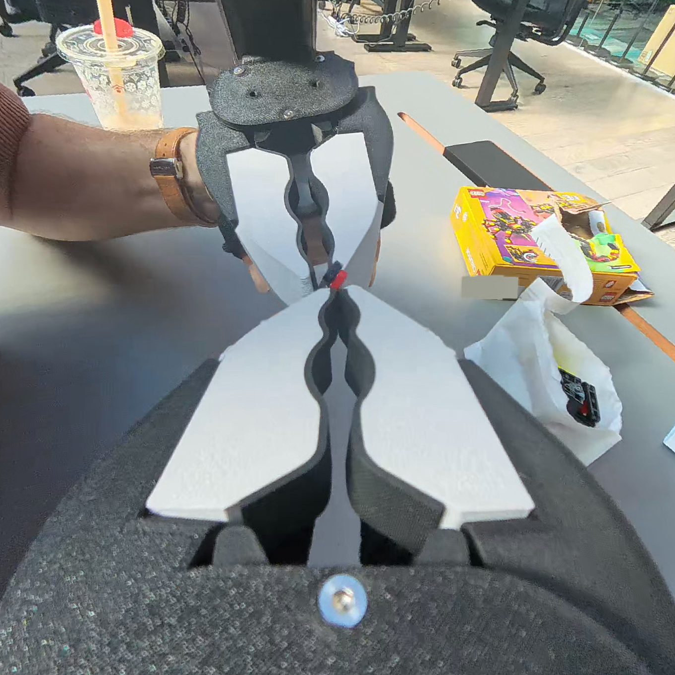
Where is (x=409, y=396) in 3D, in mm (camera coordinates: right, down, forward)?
(15, 12, 85)

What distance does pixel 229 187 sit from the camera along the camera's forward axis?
17.3cm

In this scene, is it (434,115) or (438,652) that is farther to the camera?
(434,115)

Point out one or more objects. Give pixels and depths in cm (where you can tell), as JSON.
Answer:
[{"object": "plastic cup", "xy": [112, 79], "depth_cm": 39.7}, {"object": "red pin", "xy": [337, 280]}, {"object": "yellow Lego box", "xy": [503, 230], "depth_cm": 41.6}]

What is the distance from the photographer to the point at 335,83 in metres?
0.188

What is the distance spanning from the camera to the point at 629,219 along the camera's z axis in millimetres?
544

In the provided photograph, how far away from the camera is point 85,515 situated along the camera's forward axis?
0.063 meters

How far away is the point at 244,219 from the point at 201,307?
0.222 m

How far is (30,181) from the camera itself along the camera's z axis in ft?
0.988

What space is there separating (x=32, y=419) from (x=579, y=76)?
13.534 feet

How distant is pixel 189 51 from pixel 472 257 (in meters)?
2.855

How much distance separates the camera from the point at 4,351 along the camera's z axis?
32.1 cm

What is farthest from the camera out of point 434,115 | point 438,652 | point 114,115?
point 434,115

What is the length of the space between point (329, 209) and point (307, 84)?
74mm

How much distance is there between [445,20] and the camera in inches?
143.47

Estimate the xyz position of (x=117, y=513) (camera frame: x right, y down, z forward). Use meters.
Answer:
(-0.034, 0.027, 0.064)

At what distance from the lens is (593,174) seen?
82.71 inches
